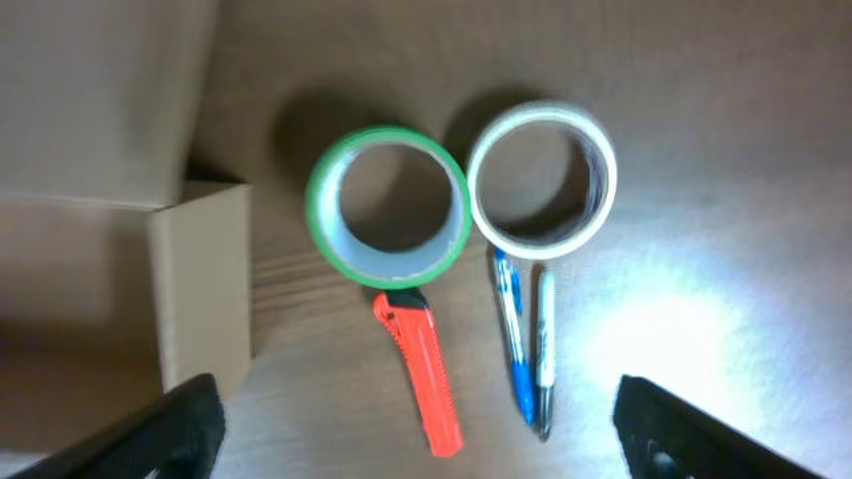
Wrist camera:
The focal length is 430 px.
Is the breadth of the green tape roll smaller than 38 mm? no
